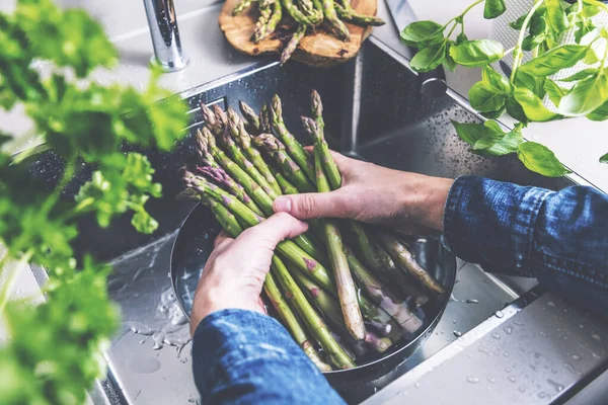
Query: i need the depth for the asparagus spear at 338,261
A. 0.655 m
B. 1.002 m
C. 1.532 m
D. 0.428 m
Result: A. 0.655 m
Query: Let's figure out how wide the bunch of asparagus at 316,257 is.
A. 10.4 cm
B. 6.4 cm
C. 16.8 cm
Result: A. 10.4 cm
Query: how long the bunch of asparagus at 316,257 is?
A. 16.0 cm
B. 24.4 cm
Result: B. 24.4 cm
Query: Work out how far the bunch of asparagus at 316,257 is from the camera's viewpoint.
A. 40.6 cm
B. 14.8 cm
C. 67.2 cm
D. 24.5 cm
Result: C. 67.2 cm
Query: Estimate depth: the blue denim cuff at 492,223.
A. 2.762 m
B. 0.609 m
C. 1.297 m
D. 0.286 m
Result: B. 0.609 m
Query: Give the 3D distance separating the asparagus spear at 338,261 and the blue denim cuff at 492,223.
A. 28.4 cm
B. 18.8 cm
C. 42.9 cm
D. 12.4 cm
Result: D. 12.4 cm
